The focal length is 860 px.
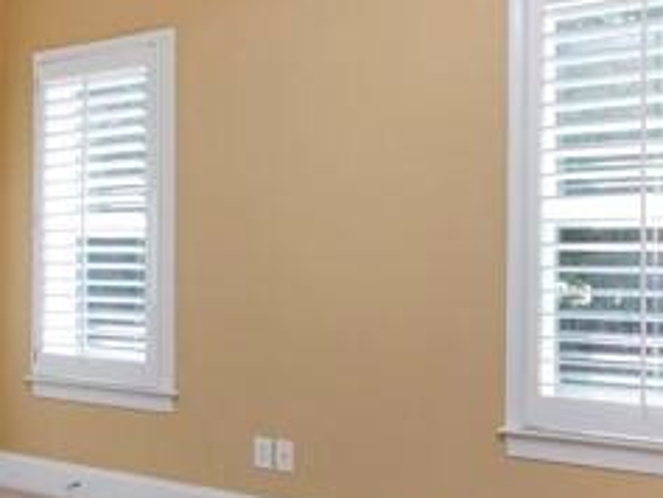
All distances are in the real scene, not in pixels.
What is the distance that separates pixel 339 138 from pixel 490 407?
1.22 m

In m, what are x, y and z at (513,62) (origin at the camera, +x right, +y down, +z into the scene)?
(0.63, -0.65, 3.31)

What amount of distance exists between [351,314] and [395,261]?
0.93 ft

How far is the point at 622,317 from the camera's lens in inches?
121

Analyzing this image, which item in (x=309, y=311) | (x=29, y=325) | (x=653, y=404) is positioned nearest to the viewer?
(x=653, y=404)

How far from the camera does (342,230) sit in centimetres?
358

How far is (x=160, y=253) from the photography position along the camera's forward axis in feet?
13.0

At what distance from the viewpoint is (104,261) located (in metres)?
4.10

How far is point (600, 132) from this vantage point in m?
3.14

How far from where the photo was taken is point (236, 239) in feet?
12.5

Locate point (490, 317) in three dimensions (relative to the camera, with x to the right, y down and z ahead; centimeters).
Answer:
(57, 26, 329)

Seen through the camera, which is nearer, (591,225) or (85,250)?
(591,225)

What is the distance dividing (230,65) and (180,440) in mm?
1702

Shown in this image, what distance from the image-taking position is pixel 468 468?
3304 mm

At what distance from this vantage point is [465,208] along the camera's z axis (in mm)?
3352

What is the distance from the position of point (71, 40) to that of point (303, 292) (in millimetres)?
1812

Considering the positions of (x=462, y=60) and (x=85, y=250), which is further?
(x=85, y=250)

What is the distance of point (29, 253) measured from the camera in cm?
434

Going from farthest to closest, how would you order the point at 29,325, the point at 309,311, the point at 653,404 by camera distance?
the point at 29,325 > the point at 309,311 > the point at 653,404

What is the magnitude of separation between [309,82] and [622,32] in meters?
1.18

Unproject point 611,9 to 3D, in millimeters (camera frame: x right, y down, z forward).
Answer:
(909, -785, 3174)

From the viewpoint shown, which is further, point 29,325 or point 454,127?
point 29,325

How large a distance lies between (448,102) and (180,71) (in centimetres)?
127
